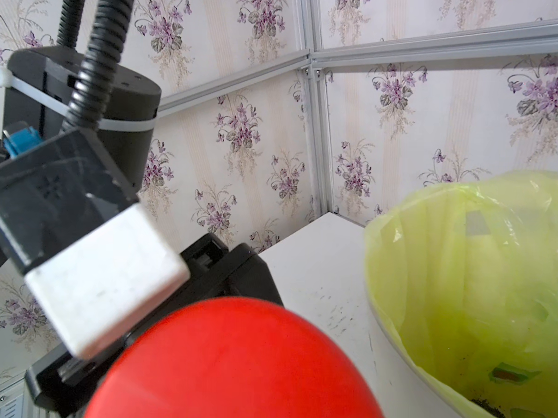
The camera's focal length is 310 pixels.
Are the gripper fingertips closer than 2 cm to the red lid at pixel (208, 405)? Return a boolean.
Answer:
false
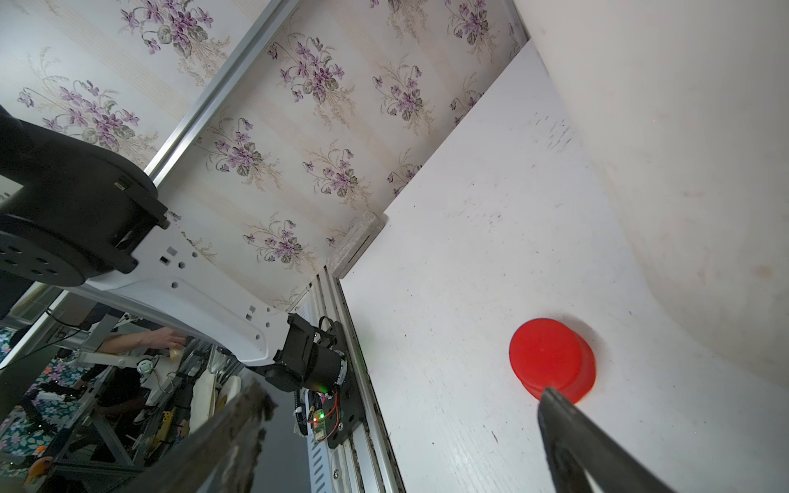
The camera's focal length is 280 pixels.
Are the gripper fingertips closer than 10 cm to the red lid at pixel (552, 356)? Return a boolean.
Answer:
false
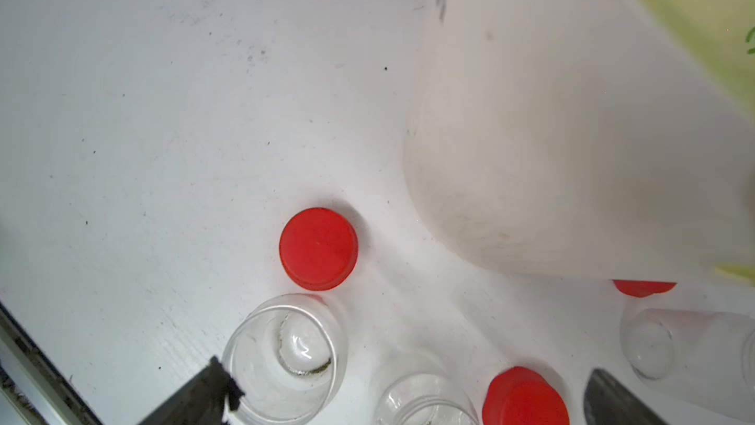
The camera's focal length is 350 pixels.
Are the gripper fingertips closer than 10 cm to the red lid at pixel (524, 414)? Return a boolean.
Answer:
false
